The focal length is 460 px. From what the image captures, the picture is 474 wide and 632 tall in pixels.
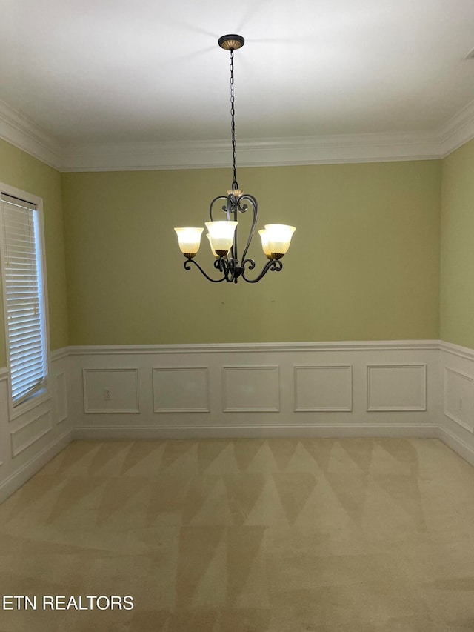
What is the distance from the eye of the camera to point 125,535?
286cm

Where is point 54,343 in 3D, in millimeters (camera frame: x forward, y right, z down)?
(4238, -1676, 252)

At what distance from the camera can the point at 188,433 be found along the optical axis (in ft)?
15.0

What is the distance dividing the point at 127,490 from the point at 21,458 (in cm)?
91

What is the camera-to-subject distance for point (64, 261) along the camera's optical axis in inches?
177

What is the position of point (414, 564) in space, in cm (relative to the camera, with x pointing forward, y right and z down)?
(250, 96, 135)

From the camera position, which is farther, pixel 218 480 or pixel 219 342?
pixel 219 342

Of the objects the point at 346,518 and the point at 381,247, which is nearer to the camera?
the point at 346,518

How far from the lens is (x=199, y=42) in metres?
2.53

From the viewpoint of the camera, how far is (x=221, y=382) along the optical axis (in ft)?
14.9

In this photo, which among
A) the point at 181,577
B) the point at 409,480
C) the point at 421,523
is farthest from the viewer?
the point at 409,480

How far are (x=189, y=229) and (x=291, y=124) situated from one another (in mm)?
1871

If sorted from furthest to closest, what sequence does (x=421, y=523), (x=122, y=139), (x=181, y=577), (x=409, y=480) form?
1. (x=122, y=139)
2. (x=409, y=480)
3. (x=421, y=523)
4. (x=181, y=577)

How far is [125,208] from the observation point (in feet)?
14.6

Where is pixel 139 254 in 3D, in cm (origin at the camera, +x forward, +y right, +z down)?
(448, -94, -60)

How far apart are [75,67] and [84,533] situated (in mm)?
2863

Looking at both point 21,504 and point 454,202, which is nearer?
point 21,504

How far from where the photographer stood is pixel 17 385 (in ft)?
11.8

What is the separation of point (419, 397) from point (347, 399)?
690 mm

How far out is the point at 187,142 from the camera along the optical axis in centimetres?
429

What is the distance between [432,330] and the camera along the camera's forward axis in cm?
443

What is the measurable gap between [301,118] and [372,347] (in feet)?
7.14

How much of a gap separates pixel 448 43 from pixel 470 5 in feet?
1.24
